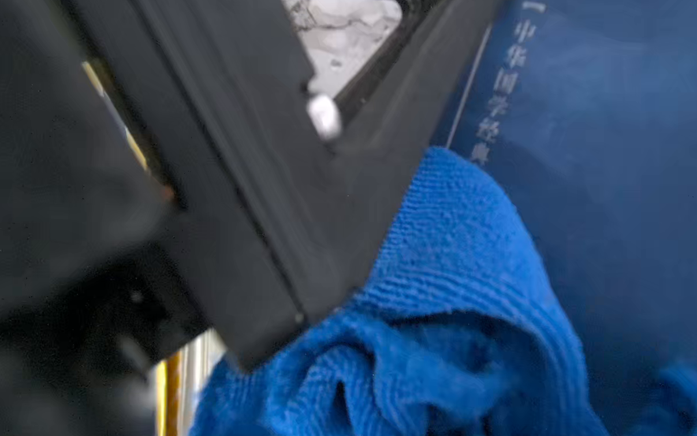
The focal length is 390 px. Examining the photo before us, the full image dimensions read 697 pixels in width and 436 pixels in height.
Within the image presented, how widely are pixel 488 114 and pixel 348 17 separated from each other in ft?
0.174

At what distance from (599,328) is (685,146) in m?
0.039

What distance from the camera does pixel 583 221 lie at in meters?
0.082

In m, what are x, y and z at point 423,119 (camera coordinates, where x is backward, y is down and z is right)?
(-0.065, -0.016, 0.013)

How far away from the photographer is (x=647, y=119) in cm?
7.1

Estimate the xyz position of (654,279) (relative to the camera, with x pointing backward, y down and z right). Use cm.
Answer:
(-7.5, 1.2, 6.4)

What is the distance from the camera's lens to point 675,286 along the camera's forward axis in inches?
2.85

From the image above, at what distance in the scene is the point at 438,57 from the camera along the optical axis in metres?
0.067

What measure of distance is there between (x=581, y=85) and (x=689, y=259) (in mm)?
39

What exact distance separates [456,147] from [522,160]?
0.017 meters

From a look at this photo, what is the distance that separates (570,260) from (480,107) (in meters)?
0.040

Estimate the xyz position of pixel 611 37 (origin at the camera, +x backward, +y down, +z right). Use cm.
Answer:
(-7.4, -3.4, 5.4)

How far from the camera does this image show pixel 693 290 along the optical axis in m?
0.070

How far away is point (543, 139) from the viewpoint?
0.085 m

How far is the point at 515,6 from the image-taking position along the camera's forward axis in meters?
0.086

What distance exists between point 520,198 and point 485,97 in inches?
0.96

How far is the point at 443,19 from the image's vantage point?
0.069 meters

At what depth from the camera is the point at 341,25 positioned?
11.8 cm
